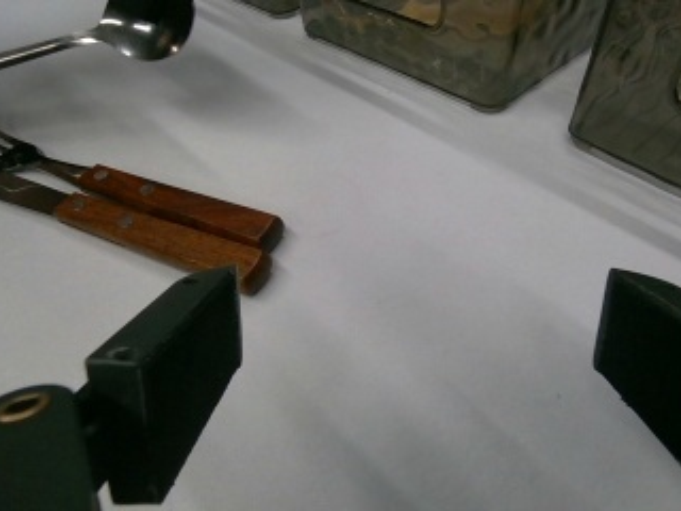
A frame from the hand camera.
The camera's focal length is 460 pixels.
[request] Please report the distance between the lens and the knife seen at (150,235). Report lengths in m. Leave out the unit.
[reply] 0.175
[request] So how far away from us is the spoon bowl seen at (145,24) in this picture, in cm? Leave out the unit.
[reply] 19.8
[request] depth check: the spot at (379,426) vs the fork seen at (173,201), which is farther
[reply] fork seen at (173,201)
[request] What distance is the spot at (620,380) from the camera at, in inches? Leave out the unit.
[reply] 3.3
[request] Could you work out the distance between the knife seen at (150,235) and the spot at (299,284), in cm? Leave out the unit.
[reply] 5.9
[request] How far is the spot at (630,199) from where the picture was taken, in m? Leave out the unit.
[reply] 0.170
